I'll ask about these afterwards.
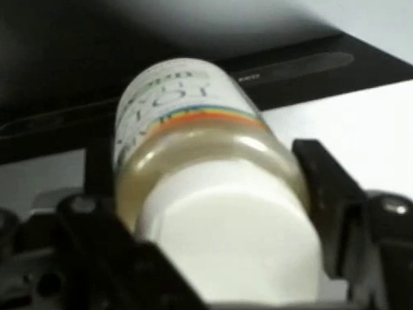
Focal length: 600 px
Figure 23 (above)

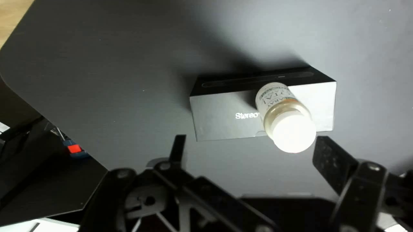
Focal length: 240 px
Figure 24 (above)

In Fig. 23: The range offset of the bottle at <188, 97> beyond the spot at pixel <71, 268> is 5.3 centimetres.
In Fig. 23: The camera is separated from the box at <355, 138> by 24.1 centimetres.
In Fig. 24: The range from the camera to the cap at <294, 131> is 22.6 centimetres.
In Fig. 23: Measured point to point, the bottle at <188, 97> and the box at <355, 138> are 9.5 centimetres apart.
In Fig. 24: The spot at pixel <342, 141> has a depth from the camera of 46.2 centimetres.
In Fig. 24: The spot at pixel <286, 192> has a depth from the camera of 52.5 centimetres.
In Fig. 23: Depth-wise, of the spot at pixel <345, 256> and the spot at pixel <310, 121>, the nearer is the spot at pixel <345, 256>.
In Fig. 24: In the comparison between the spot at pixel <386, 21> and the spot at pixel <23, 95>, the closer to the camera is the spot at pixel <386, 21>.
